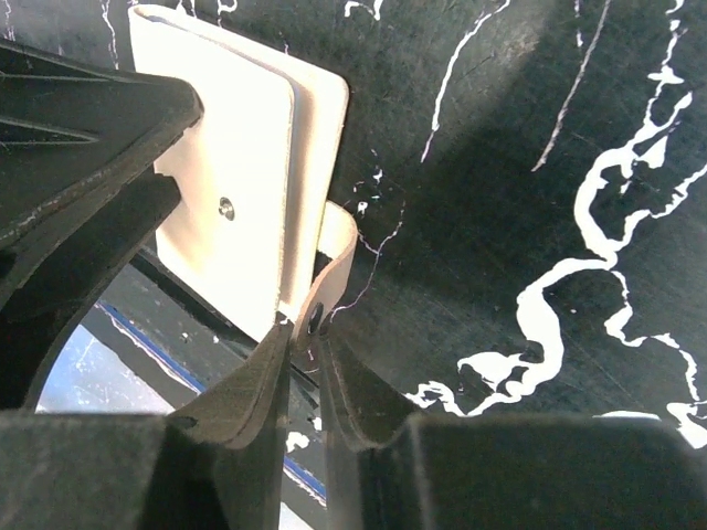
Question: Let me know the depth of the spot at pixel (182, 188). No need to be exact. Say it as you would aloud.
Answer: Eighteen centimetres

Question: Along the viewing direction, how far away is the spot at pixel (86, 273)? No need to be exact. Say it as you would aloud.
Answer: Sixteen centimetres

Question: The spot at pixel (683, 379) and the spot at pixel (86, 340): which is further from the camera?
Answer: The spot at pixel (86, 340)

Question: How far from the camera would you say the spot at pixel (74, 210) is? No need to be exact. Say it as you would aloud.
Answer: Eleven centimetres

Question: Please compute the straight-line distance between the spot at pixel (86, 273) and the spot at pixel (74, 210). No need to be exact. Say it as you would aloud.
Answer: Six centimetres

